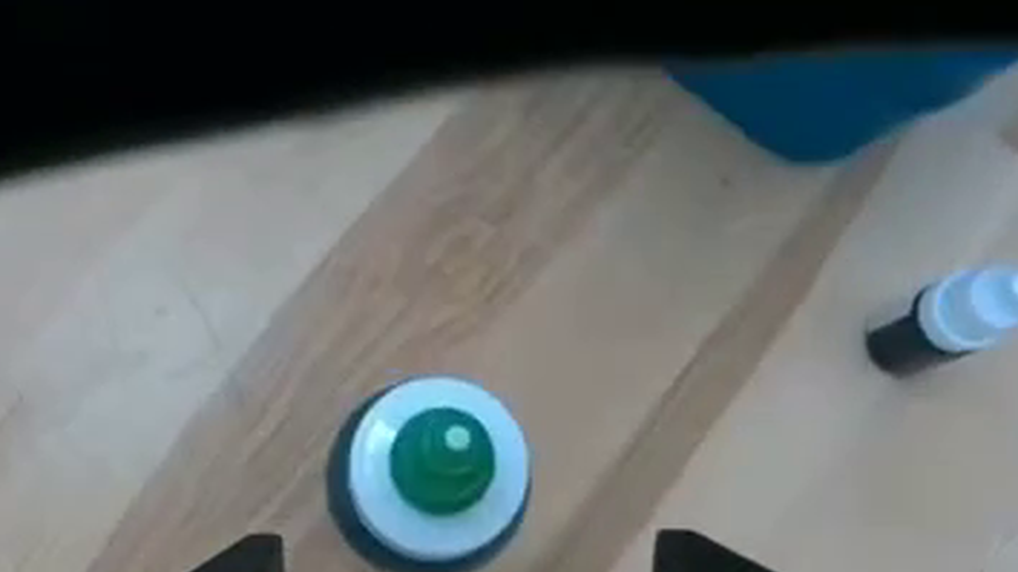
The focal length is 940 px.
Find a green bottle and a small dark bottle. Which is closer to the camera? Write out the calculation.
Green bottle: at (435, 475), depth ≈ 13.6 cm
Small dark bottle: at (953, 320), depth ≈ 21.1 cm
Depths: 13.6 < 21.1
Closer: green bottle
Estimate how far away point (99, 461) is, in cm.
23.6
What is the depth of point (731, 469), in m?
0.238
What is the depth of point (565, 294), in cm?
24.4
